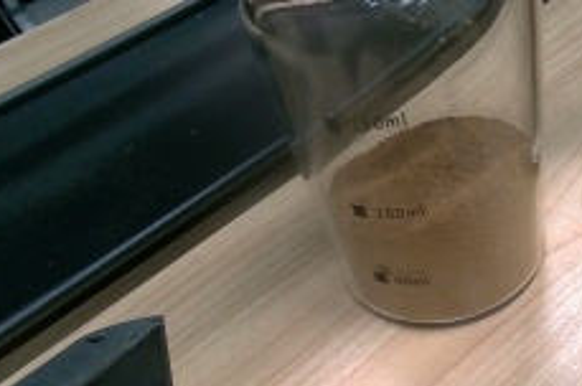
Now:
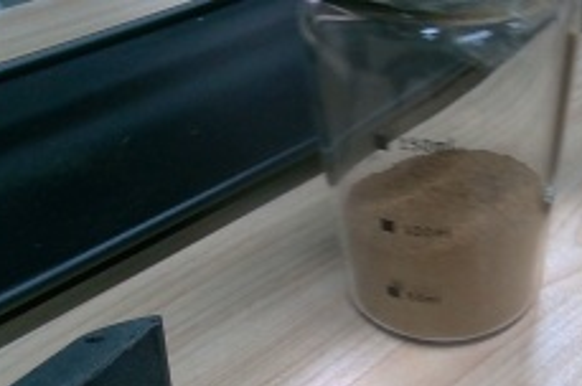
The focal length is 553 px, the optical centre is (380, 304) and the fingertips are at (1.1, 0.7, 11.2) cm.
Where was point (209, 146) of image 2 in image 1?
[207, 144]
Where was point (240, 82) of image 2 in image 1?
[234, 75]
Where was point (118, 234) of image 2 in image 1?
[123, 243]
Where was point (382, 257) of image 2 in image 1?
[363, 244]
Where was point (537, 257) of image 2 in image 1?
[534, 224]
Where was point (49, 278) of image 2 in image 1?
[61, 293]
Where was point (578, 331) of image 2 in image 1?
out of view
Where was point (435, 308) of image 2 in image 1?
[426, 290]
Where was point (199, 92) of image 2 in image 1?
[197, 92]
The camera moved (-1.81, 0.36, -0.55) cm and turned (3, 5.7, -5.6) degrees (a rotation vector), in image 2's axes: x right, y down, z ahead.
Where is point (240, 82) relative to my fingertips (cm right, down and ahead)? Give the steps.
Match in image 1: (234, 75)
Lens distortion: small
With the camera's turn undone = (234, 75) rotated by (-3, -5.7, 5.6) degrees = (199, 86)
Shift in x = 199 - 240 = -41 px
Pixels from centre = 199 - 380 = -181 px
Depth = (focal length * move right - pixels from centre * move ahead) / shift = (553 * (-1.81) - (-181) * (-0.55)) / (-41) = (-1000.93 - 99.55) / (-41) = -1100.48 / (-41) = 26.8 cm
Right of the camera ~ -6.9 cm
Down from the camera ~ -10.9 cm
From the fingertips = (right, down, depth) - fingertips = (-6.9, -10.9, 26.8) - (1.1, 0.7, 11.2) = (-8.0, -11.6, 15.6) cm
Between the fingers? no
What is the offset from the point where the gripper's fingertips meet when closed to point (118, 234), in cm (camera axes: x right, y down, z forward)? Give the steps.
Match in image 1: (123, 243)
Lens distortion: small
With the camera's turn undone = (123, 243) rotated by (-3, -5.7, 5.6) degrees = (61, 241)
Shift in x = 61 - 118 = -57 px
Pixels from centre = 61 - 380 = -319 px
Depth = (focal length * move right - pixels from centre * move ahead) / shift = (553 * (-1.81) - (-319) * (-0.55)) / (-57) = (-1000.93 - 175.45) / (-57) = -1176.38 / (-57) = 20.6 cm
Right of the camera = (x - centre x) * depth / focal length = (118 - 380) * 20.6 / 553 = -9.8 cm
Down from the camera = (y - centre y) * depth / focal length = (234 - 304) * 20.6 / 553 = -2.6 cm
From the fingertips = (right, down, depth) - fingertips = (-9.8, -2.6, 20.6) - (1.1, 0.7, 11.2) = (-10.9, -3.3, 9.4) cm
Between the fingers? no
